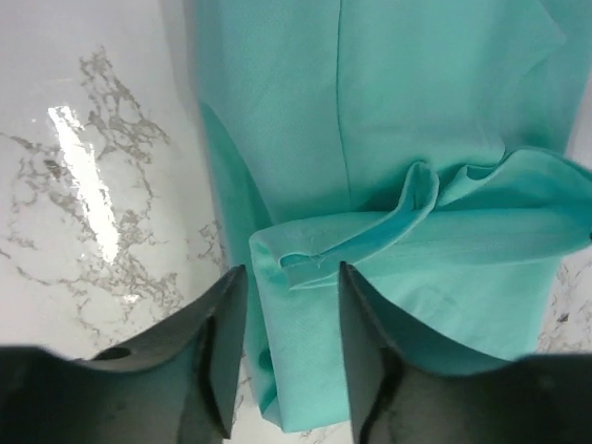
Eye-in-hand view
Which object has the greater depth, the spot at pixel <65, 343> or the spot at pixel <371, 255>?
the spot at pixel <65, 343>
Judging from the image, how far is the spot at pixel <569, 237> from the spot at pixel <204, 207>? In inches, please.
roughly 7.8 inches
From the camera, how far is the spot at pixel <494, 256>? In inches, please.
roughly 8.4 inches
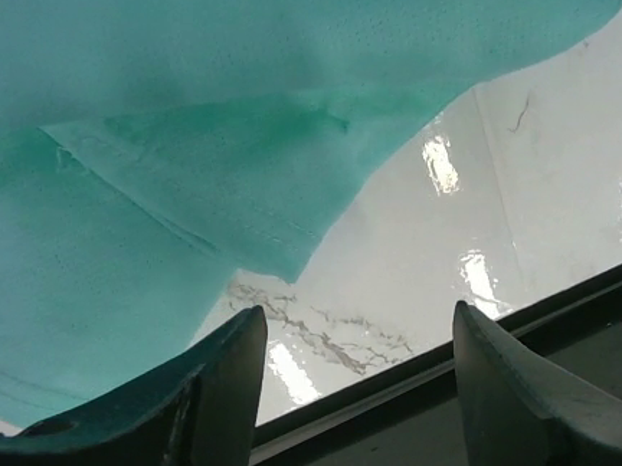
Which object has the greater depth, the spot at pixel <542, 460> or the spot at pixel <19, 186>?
the spot at pixel <19, 186>
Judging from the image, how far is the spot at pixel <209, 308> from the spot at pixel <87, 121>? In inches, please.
roughly 2.7 inches
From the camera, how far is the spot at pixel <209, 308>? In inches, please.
roughly 7.5 inches
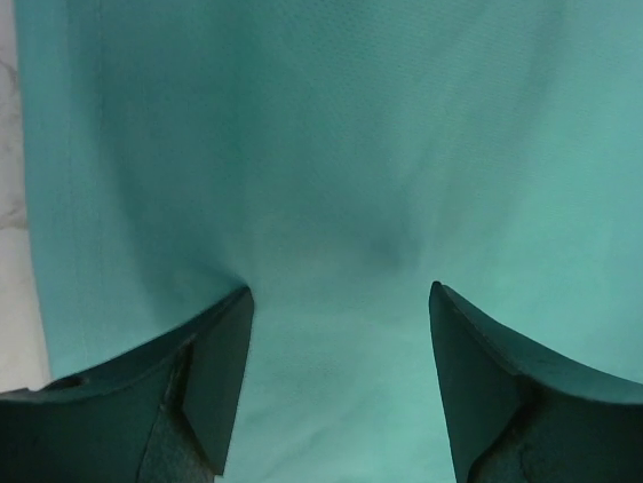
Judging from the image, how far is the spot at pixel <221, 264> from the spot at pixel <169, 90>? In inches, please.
roughly 2.2 inches
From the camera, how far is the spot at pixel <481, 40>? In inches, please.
roughly 4.7 inches
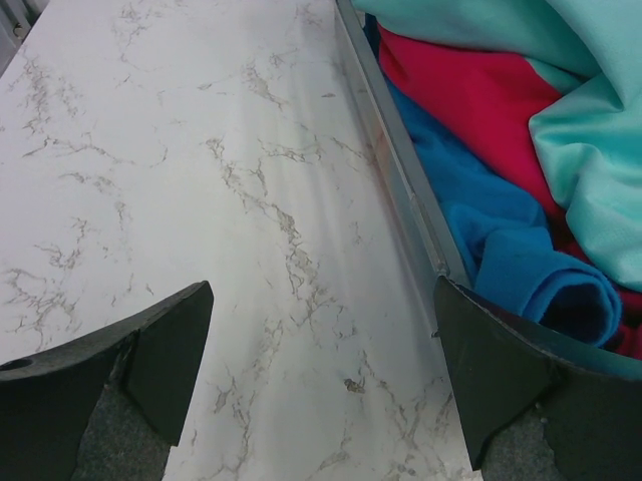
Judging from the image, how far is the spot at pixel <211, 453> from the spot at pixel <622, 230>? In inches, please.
roughly 8.6 inches
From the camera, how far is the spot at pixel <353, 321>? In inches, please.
roughly 9.3 inches
